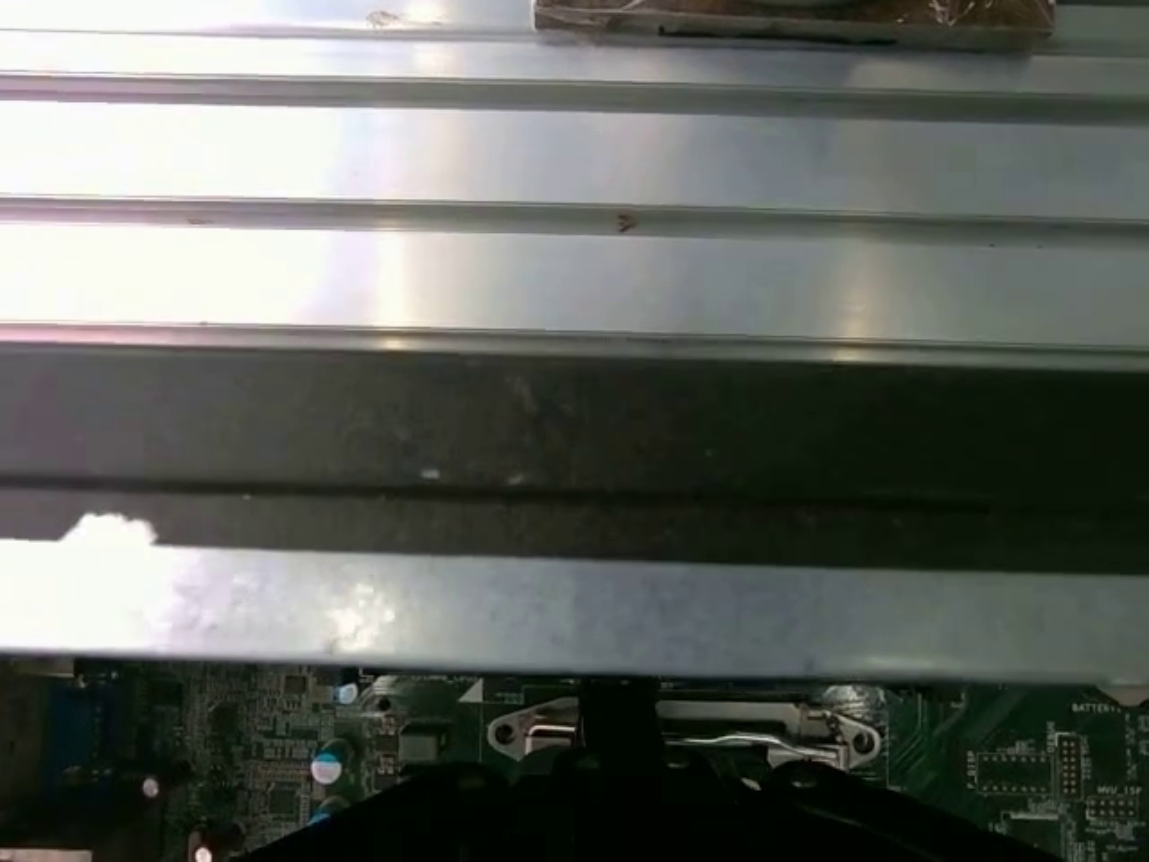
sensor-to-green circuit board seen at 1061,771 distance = 18.6cm
